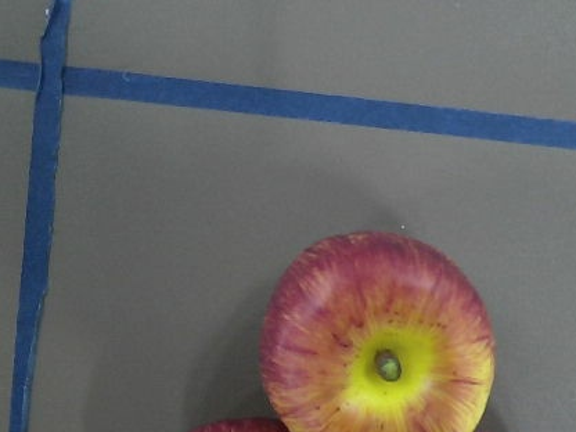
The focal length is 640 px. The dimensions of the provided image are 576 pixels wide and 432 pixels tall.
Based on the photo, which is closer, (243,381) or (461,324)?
(461,324)

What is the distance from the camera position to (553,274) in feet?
0.75

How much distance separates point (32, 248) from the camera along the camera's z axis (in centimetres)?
23.4

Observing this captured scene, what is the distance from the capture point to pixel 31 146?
9.21 inches

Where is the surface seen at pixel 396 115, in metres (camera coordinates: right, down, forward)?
(0.039, -0.036, 0.230)

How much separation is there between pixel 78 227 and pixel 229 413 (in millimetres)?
86

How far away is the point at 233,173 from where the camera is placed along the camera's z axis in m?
0.23

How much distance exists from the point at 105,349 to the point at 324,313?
0.328ft

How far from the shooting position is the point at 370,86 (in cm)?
23.0

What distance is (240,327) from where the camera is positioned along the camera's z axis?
232 millimetres

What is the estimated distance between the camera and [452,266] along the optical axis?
18.1 cm

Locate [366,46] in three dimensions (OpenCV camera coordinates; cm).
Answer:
(2.8, -6.0, 23.0)

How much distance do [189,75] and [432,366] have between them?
132mm

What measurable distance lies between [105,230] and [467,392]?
0.447ft

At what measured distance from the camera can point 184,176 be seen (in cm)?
23.2

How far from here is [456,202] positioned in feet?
0.75

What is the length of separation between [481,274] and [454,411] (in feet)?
0.23

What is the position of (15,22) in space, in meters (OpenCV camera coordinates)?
(-0.095, -0.067, 0.234)

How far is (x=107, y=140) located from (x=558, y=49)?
164 millimetres

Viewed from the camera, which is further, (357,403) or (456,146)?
(456,146)
